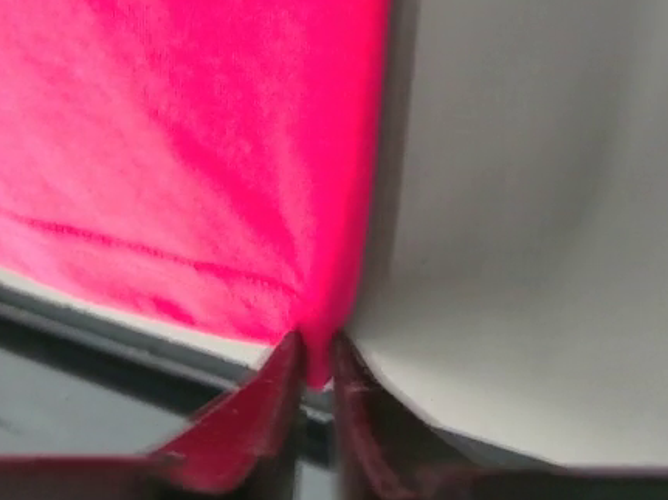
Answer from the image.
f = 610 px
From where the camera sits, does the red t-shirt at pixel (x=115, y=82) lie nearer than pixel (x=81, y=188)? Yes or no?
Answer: Yes.
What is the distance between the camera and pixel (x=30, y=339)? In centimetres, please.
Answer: About 23.9 centimetres.
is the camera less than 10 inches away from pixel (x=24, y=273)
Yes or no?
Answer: Yes.
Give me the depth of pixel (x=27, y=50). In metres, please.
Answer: 0.131 metres from the camera.
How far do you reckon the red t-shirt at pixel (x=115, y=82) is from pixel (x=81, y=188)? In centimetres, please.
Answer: Roughly 3.6 centimetres.
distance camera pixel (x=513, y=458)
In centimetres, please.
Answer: It's roughly 15.7 centimetres from the lens.
